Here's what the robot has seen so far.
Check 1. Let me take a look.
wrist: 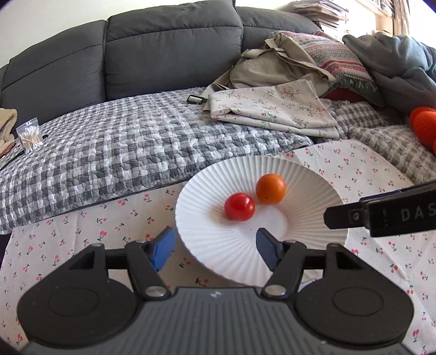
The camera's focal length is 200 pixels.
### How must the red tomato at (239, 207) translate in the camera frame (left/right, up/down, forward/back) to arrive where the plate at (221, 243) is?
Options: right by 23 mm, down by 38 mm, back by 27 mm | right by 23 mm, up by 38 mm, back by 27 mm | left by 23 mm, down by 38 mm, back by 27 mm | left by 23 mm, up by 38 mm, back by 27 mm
left by 23 mm, down by 38 mm, back by 27 mm

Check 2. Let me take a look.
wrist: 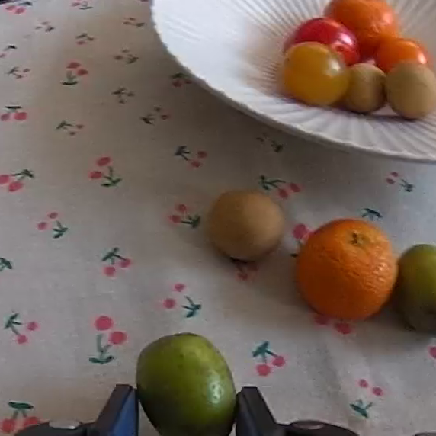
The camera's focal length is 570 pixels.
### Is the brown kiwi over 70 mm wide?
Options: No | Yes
No

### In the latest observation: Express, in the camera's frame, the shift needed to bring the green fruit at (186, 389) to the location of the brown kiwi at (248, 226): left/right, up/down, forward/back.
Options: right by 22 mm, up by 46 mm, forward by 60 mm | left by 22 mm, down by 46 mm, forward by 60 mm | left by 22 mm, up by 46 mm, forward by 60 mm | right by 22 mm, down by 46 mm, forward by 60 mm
right by 22 mm, up by 46 mm, forward by 60 mm

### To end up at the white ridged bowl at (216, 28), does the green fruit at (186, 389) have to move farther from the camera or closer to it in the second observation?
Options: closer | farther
farther

